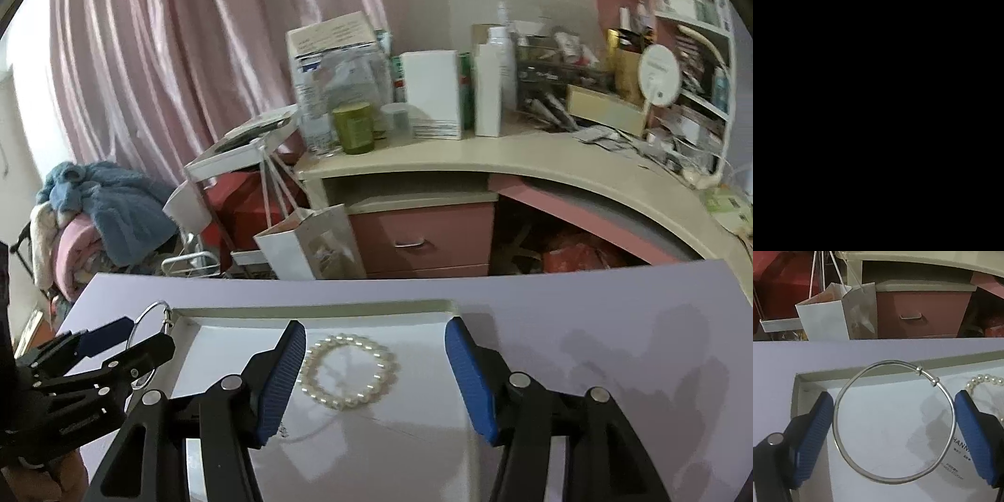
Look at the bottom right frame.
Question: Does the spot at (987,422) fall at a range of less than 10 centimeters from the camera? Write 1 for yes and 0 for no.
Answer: 1

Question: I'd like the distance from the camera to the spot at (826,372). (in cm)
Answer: Looks like 21.3 centimeters.

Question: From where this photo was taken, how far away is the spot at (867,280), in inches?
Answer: 20.5 inches from the camera.

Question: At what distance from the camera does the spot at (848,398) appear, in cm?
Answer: I'd say 22.2 centimeters.

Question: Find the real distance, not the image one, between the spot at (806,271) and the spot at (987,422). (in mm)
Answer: ~557 millimeters

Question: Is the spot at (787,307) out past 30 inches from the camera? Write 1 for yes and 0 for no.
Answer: 0

